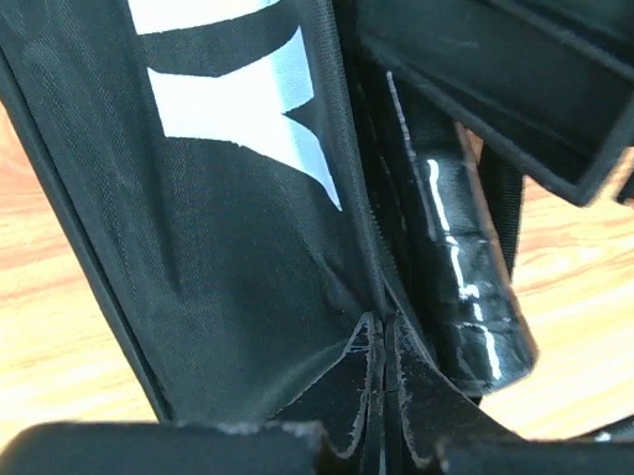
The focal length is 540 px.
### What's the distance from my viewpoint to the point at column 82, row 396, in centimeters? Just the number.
18.3

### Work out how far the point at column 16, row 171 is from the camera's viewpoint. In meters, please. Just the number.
0.171

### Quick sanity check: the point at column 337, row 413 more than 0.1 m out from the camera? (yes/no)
no

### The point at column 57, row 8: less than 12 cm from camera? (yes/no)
no

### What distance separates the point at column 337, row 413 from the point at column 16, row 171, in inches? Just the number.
5.4

